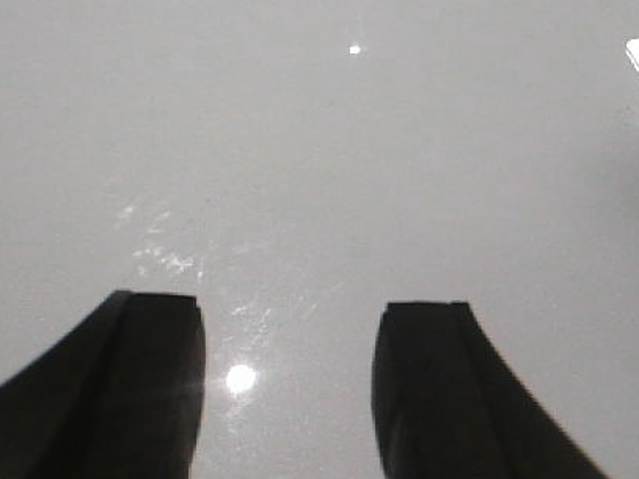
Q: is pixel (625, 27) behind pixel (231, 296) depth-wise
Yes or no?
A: yes
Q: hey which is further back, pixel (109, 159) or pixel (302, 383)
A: pixel (109, 159)
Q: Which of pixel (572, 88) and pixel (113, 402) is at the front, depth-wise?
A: pixel (113, 402)
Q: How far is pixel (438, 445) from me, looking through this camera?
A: 8.7 cm
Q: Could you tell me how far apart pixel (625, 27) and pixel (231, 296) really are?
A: 35.0 cm
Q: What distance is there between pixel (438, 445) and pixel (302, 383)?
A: 29.8 cm
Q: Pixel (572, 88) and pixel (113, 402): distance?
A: 47.5 cm
